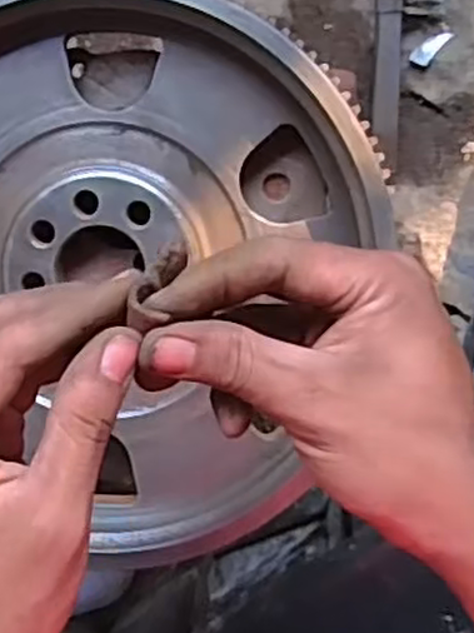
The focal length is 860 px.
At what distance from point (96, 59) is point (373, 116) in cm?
28.7

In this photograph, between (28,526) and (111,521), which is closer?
(28,526)

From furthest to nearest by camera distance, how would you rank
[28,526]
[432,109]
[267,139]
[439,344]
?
[432,109], [267,139], [439,344], [28,526]

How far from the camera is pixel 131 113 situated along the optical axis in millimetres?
458

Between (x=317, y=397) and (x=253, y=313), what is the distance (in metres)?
0.057

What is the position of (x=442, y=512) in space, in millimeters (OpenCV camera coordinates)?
(64, 61, 280)

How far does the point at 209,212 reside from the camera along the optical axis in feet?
1.552

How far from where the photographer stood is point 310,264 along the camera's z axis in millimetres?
286

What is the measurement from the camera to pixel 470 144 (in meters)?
0.709

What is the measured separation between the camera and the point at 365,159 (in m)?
0.434

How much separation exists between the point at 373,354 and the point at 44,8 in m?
0.277

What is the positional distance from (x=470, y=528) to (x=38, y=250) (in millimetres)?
281

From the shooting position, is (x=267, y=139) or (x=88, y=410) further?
(x=267, y=139)

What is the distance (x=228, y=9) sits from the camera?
42.5 cm

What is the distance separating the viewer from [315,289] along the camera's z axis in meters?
0.288

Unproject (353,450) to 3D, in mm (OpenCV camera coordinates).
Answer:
(37, 42, 281)

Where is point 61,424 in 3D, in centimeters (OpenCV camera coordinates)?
(-5.5, 3.4, 27.0)

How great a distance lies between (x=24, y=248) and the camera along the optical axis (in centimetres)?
47.0

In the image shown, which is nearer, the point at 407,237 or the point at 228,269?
the point at 228,269

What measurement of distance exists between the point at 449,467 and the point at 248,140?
23.6cm

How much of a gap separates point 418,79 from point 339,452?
0.494 m

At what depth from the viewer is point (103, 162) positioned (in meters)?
0.467

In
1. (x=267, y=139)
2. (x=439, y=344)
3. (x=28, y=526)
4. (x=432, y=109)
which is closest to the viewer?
(x=28, y=526)
